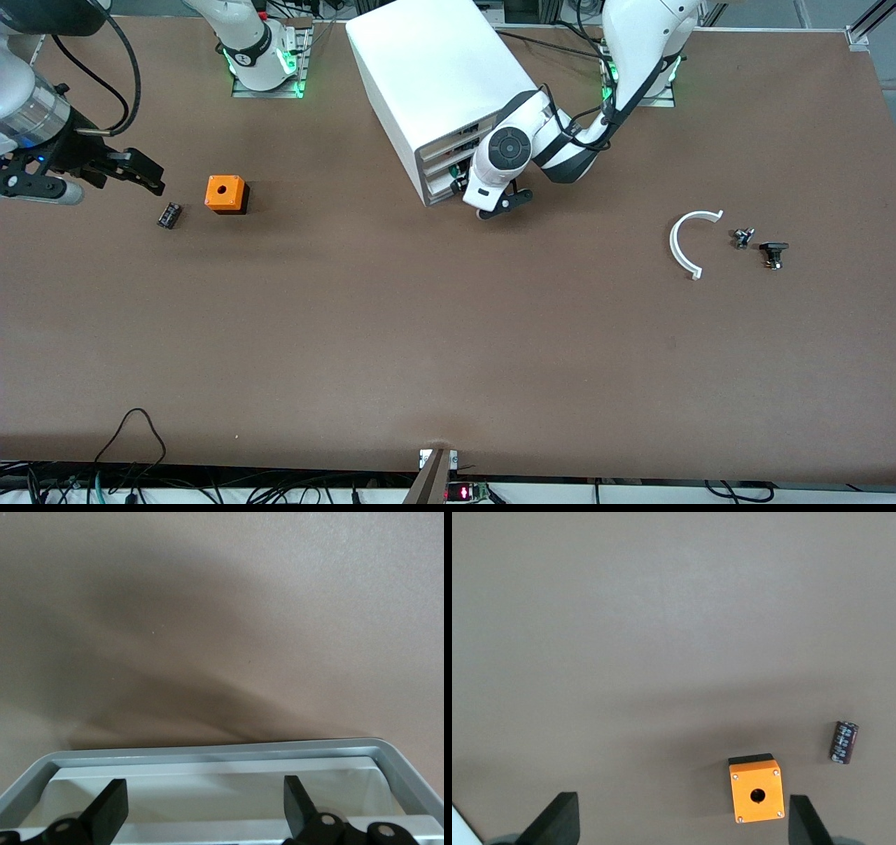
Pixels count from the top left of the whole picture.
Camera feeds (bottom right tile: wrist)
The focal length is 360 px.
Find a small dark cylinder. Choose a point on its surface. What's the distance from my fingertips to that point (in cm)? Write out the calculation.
Where the fingertips would meet: at (687, 803), depth ~ 16.4 cm
Small dark cylinder: at (844, 742), depth ~ 55.0 cm
Forward = object depth - fingertip depth = 55.0 - 16.4 = 38.6 cm
Right of the fingertips ~ 21.6 cm
Down from the fingertips ~ 4.7 cm
Straight-line distance = sqrt(forward**2 + right**2 + down**2) = sqrt(38.6**2 + 21.6**2 + 4.7**2) = 44.5 cm
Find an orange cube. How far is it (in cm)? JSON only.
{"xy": [756, 791], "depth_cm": 54.1}
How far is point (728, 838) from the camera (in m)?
0.590
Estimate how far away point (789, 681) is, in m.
0.560
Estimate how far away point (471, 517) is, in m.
0.524
